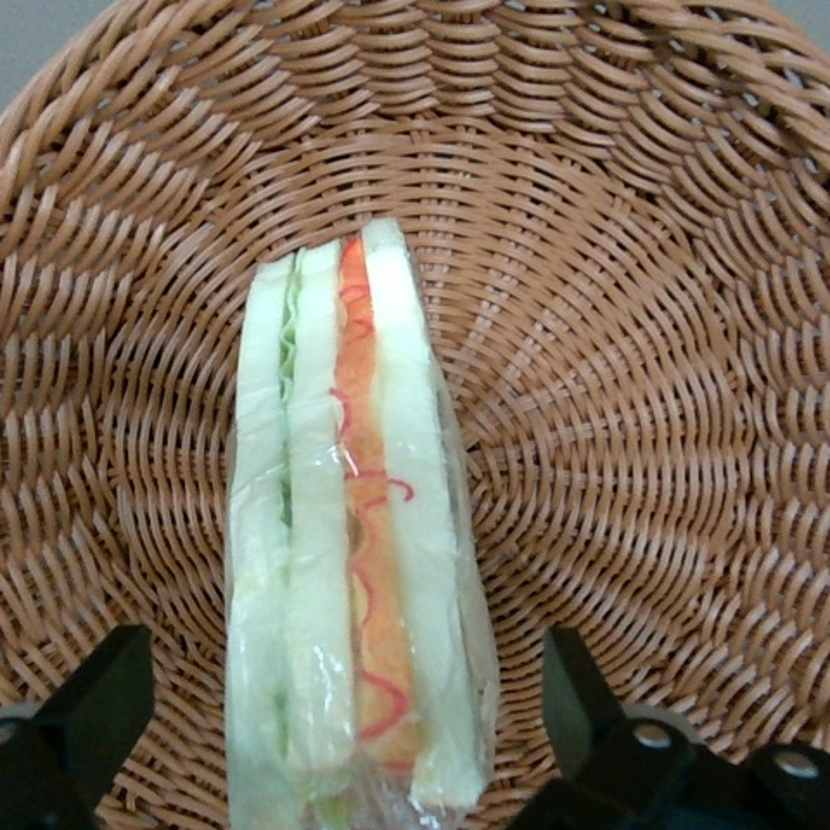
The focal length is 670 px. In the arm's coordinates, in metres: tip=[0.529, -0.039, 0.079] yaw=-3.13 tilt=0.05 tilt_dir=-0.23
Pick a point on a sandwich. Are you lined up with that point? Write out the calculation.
Sandwich: at (355, 569)
Spot straight below the gripper: (352, 638)
Offset right in the image ≈ 0.004 m
Offset up in the image ≈ 0.027 m
Image right, in the arm's axes = (cos(yaw), sin(yaw)) = (cos(-3.13), sin(-3.13)) = (-1.000, -0.012)
Image up, in the arm's axes = (-sin(yaw), cos(yaw)) = (0.012, -1.000)
Move = offset right × image right + offset up × image up = 0.004 × (-1.000, -0.012) + 0.027 × (0.012, -1.000) = (-0.004, -0.027) m
Goal = tip + move = (0.529, -0.039) + (-0.004, -0.027) = (0.525, -0.066) m
Length of the move = √((-0.004)² + (-0.027)²) = 0.027 m
Lined up (within 0.02 m)? 0.027 ≥ 0.02, so no
